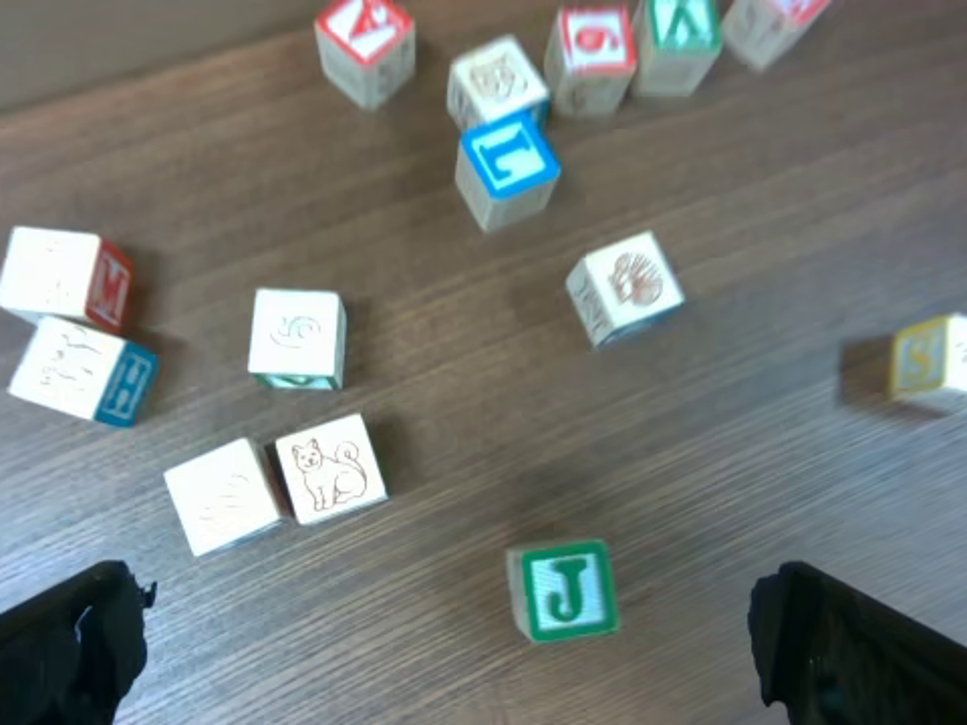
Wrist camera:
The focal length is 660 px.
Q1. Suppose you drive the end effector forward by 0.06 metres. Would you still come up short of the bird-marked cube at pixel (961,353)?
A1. yep

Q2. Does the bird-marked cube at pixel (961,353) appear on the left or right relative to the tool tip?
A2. Easy: right.

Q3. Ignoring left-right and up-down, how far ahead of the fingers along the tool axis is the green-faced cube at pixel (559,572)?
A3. That'd be 9.4 centimetres.

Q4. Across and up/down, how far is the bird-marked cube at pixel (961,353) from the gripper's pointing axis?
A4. Move the gripper 19.1 centimetres to the right and 3.3 centimetres down.

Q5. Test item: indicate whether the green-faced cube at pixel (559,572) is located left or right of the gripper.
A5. From what I can see, right.

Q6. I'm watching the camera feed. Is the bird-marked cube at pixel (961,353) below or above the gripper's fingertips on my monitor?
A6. The bird-marked cube at pixel (961,353) appears above the gripper's fingertips in the image.

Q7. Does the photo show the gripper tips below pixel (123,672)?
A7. Nope.

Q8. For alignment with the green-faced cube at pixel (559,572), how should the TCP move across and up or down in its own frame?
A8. The sideways and vertical offset from the gripper's axis to the green-faced cube at pixel (559,572) is 3.3 centimetres to the right and 8.6 centimetres down.

